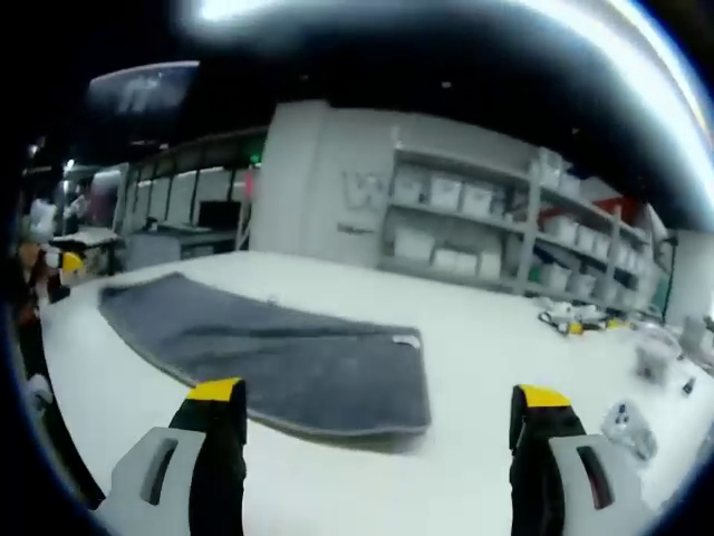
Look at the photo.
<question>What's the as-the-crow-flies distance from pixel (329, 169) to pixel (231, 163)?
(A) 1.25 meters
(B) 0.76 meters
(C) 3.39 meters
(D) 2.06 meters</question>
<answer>(D) 2.06 meters</answer>
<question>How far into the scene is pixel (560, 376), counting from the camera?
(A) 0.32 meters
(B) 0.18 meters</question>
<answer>(A) 0.32 meters</answer>
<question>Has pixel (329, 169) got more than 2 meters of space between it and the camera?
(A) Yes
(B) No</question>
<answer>(A) Yes</answer>
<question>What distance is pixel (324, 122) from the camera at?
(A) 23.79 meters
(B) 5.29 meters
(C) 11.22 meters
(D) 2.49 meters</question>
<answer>(D) 2.49 meters</answer>
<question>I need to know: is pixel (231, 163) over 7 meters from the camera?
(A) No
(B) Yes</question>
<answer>(A) No</answer>
